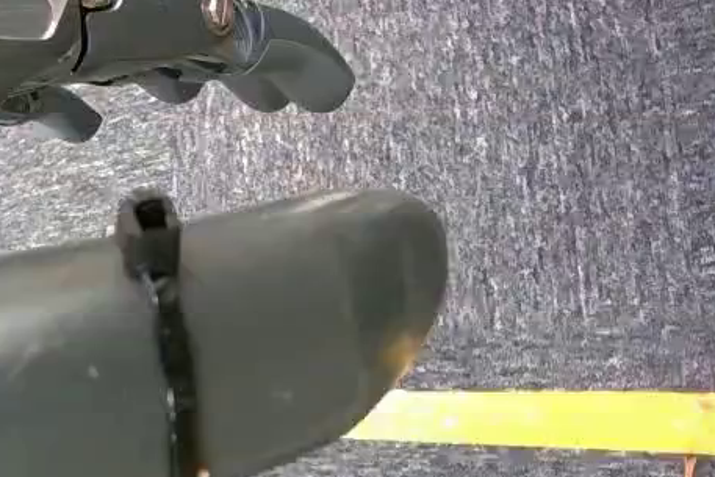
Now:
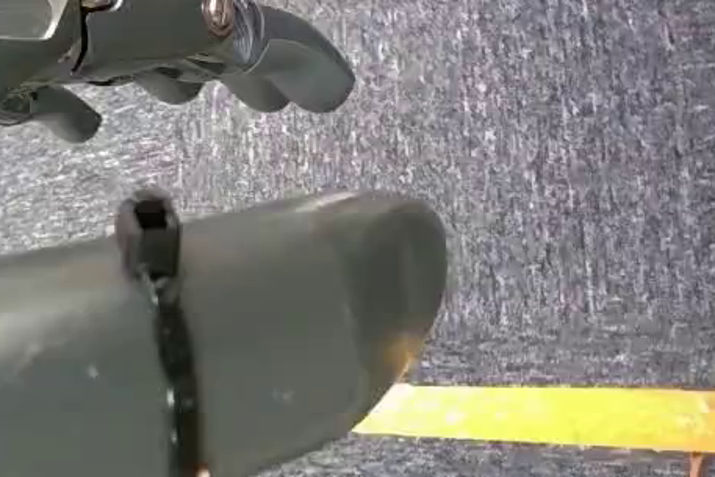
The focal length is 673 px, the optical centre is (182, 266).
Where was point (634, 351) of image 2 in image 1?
[627, 354]
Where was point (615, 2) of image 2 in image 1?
[602, 9]
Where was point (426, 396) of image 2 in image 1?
[421, 401]
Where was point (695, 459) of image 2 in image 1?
[689, 460]
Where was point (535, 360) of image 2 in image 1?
[530, 364]
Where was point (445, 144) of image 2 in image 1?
[436, 151]
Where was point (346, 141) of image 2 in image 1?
[339, 149]
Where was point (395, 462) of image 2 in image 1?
[391, 467]
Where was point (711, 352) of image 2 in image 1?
[703, 354]
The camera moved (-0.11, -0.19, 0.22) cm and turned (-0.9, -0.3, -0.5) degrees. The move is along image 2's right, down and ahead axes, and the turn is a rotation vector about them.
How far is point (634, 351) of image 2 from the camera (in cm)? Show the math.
Same point in image 1: (627, 354)
Lens distortion: small
Corrected for the turn = (627, 354) rotated by (0.9, 0.3, 0.5) degrees = (630, 347)
Parallax in x = 630 − 634 = -4 px, too small to triangulate
Depth ≈ 49.7 cm
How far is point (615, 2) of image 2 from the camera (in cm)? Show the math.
Same point in image 1: (602, 9)
Lens distortion: too large to triangulate
Depth ≈ 53.5 cm
